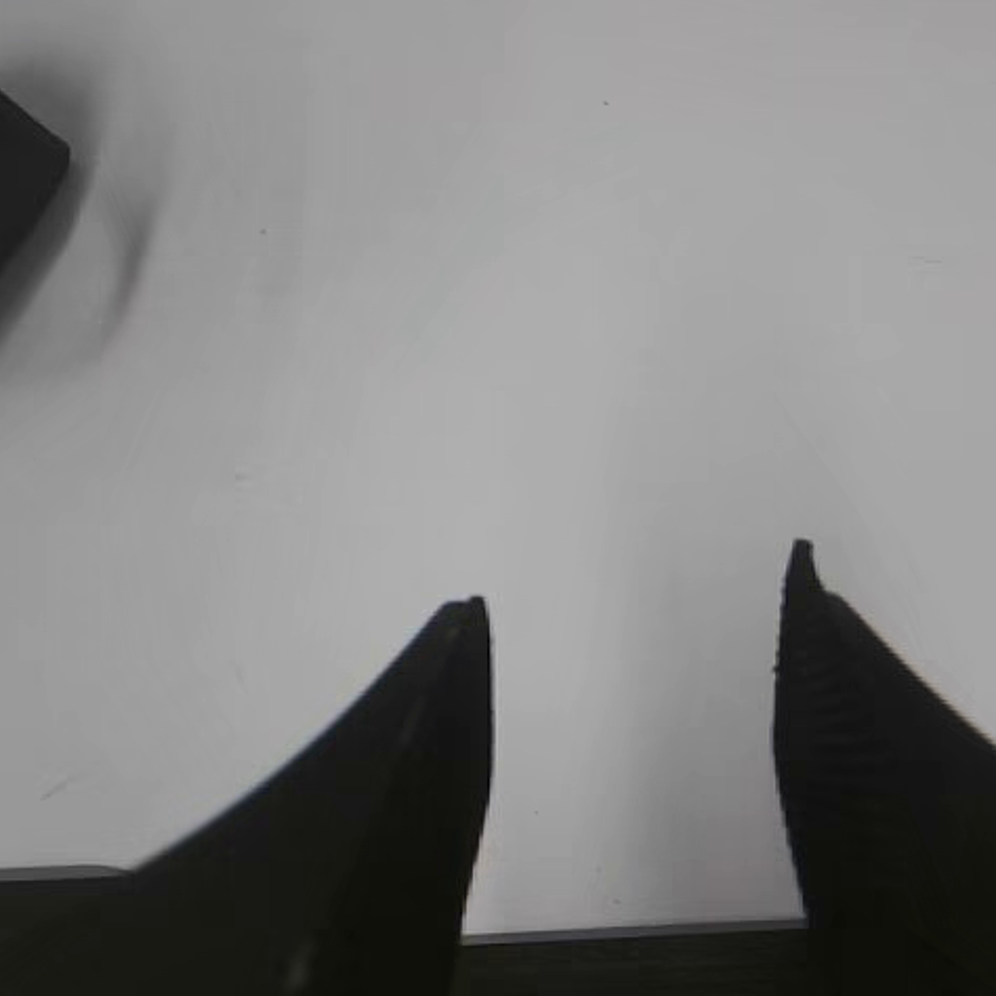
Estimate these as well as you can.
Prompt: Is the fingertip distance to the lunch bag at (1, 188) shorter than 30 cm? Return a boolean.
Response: false

